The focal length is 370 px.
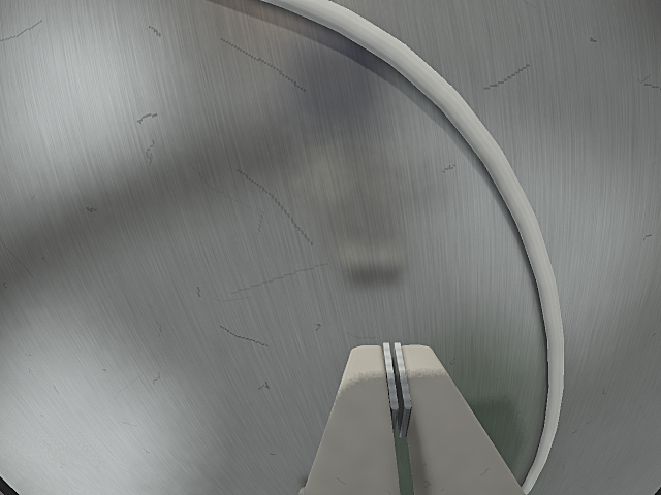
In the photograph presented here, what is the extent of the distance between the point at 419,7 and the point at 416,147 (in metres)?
0.033

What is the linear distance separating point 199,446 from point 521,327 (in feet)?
0.416

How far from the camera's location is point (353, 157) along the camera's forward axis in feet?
0.268

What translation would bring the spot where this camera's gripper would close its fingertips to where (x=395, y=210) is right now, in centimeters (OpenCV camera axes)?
(0.2, -3.4, 0.6)

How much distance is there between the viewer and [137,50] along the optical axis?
0.071 m

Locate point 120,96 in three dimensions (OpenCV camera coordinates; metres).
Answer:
(-0.052, -0.037, 0.076)

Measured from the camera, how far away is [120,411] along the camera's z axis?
0.122 metres

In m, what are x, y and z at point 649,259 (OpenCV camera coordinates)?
(0.106, 0.004, 0.091)

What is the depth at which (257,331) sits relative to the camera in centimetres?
10.2

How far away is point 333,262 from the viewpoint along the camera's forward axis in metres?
0.093

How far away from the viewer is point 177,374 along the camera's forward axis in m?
0.111

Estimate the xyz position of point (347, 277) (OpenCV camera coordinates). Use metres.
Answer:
(0.004, 0.008, 0.094)

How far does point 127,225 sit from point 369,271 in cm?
6.6

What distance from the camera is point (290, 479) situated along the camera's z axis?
13.5 centimetres

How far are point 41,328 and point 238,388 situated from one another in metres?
0.080

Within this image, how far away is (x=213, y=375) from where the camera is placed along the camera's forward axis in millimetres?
110

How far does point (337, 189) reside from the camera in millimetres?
85

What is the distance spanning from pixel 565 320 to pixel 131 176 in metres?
0.134

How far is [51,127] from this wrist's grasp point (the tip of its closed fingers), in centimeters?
10.8

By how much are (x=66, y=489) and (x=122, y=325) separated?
0.191 metres
